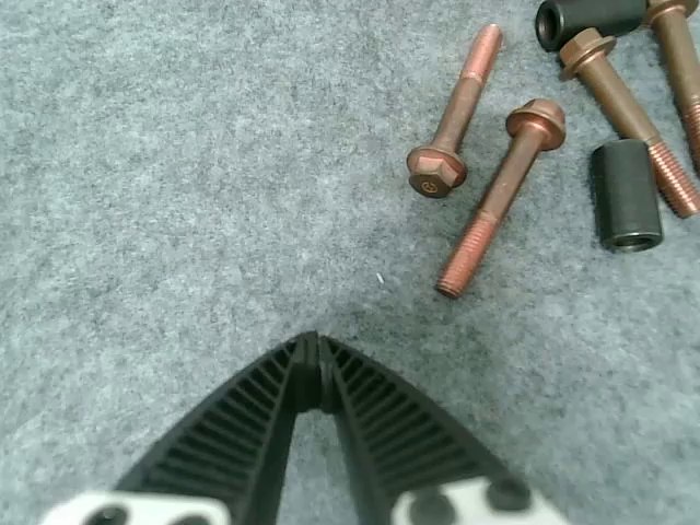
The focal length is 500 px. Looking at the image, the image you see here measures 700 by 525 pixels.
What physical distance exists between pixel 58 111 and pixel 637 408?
177mm

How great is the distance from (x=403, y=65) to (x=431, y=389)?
0.092m

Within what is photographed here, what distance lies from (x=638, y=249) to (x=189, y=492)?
13.0 cm

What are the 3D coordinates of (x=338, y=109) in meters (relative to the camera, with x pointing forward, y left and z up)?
(0.139, 0.000, 0.041)

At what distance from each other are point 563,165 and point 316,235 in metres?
0.076

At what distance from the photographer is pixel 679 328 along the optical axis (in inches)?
5.74

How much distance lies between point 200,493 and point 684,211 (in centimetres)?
14.7

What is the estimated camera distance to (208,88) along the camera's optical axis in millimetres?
135

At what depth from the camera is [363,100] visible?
5.53 inches

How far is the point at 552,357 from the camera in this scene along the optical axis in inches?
5.52

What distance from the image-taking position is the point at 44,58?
5.11 inches

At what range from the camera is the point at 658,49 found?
15.4cm

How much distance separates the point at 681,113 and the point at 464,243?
0.084 metres

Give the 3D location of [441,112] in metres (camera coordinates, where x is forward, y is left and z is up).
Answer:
(0.143, -0.029, 0.042)

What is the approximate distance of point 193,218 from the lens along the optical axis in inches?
5.16

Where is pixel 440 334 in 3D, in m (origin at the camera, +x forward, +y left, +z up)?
(0.137, -0.028, -0.021)

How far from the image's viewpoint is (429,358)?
13.6 centimetres

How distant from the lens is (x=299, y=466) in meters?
0.128
